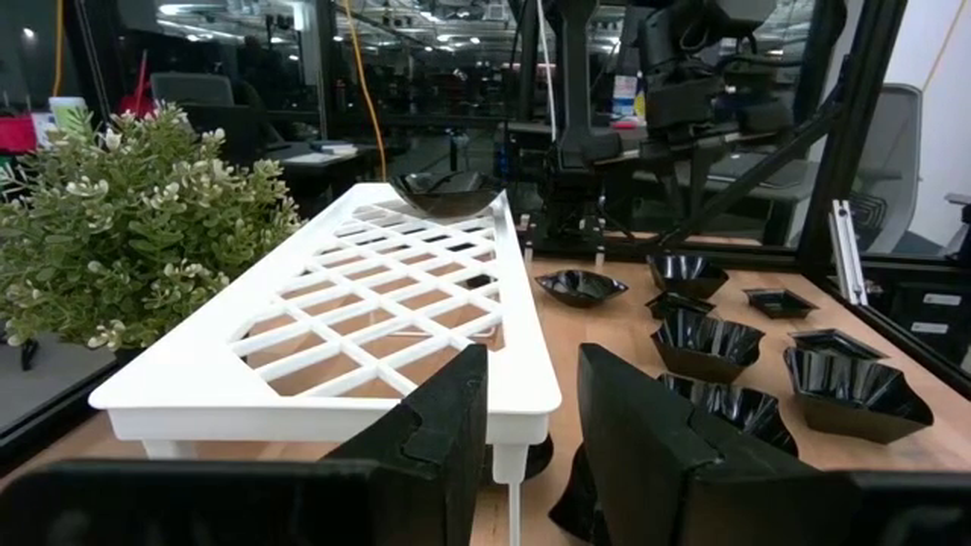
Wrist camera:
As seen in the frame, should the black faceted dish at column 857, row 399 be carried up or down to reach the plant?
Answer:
up
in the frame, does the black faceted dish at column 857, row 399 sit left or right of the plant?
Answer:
right
